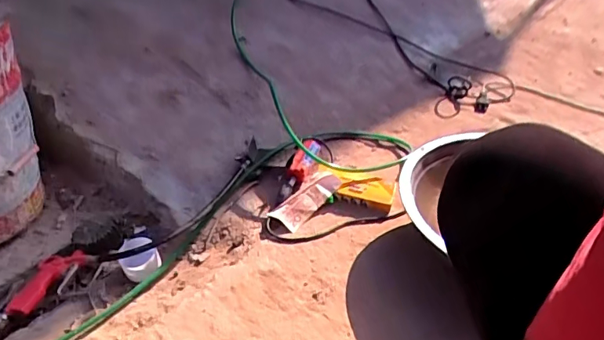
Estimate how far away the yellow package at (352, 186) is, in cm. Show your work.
Edge pixels: (318, 168), (394, 192)
Physical size ~ 15.0 cm
Size in the image = sqrt((394 - 318)**2 + (192 - 168)**2) = 80 px
Focal length ~ 490 px
Distance from the camera = focal length * physical size / size in the image = 490 * 15.0 / 80 = 91.9 cm
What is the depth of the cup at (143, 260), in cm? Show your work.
Edge pixels: (124, 240), (150, 275)
Physical size ~ 6.9 cm
Size in the image = sqrt((150 - 124)**2 + (275 - 240)**2) = 44 px
Distance from the camera = focal length * physical size / size in the image = 490 * 6.9 / 44 = 76.8 cm
